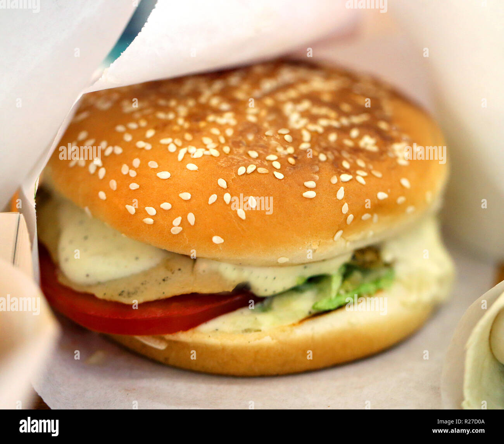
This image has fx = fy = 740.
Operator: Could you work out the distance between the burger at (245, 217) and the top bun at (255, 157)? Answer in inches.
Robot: 0.7 inches
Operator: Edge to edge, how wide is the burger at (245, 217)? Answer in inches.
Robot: 4.3 inches
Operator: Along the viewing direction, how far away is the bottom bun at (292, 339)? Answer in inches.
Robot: 7.9 inches
